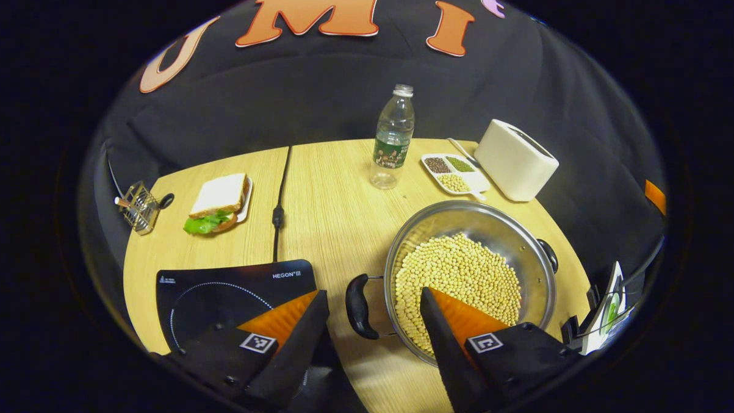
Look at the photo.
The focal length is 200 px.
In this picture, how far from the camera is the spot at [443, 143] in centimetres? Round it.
57 cm
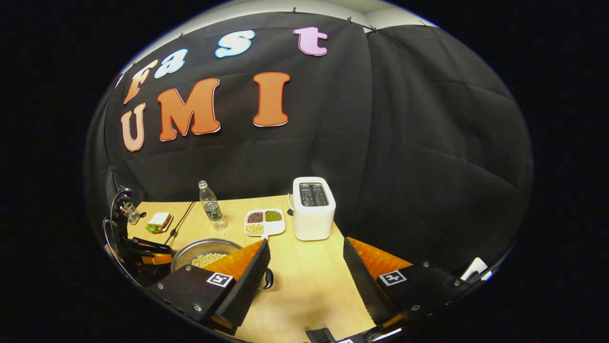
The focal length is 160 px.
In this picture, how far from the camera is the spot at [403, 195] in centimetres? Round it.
60 cm
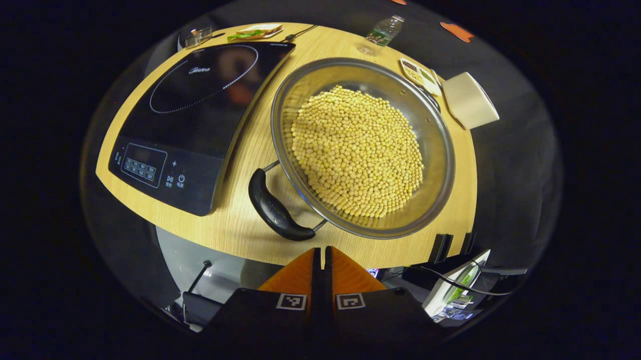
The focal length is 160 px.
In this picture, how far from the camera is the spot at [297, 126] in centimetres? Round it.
18 cm
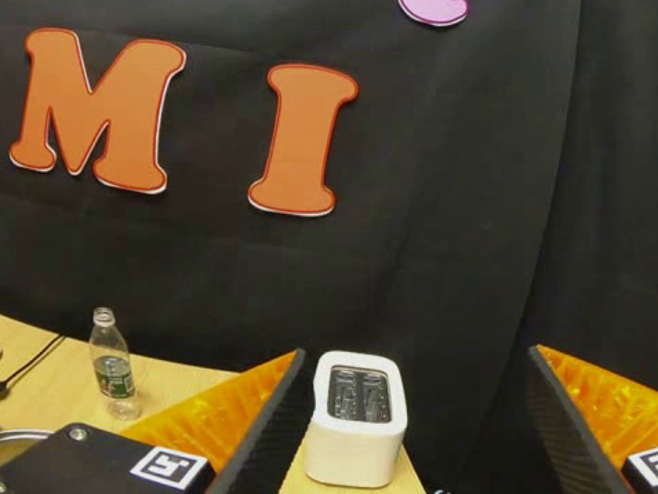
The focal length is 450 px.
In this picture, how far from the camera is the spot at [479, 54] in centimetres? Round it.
70 cm
